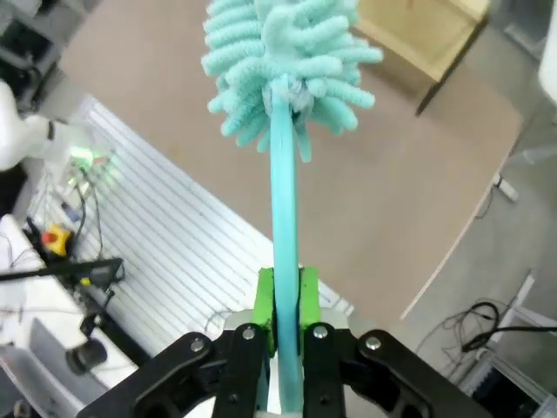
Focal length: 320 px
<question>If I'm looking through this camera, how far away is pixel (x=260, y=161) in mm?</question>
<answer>646</answer>
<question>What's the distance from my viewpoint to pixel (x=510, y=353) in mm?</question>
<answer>1286</answer>
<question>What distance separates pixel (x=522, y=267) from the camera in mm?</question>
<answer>1332</answer>
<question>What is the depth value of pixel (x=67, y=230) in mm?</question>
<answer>848</answer>
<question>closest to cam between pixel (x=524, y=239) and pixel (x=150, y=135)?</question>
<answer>pixel (x=150, y=135)</answer>
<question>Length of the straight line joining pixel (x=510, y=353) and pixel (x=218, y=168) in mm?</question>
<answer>1782</answer>
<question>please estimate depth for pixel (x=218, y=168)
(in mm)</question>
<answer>659</answer>
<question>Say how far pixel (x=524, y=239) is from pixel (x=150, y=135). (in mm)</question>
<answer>1790</answer>
